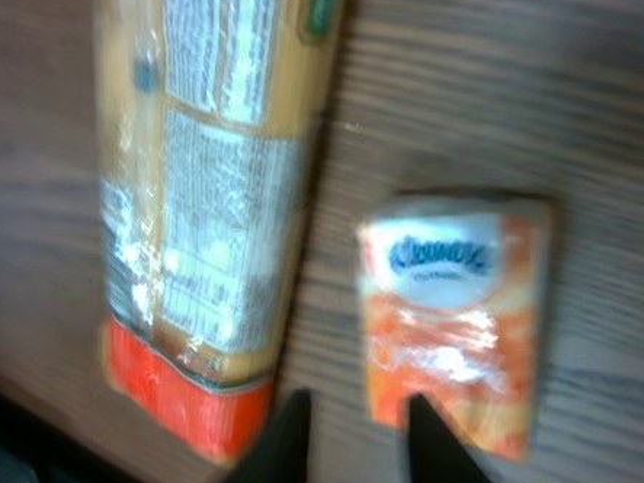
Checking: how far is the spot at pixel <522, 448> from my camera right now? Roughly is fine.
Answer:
0.13 metres
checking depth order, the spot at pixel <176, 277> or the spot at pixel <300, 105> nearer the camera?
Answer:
The spot at pixel <300, 105>
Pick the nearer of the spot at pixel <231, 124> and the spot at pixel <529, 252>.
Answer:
The spot at pixel <529, 252>
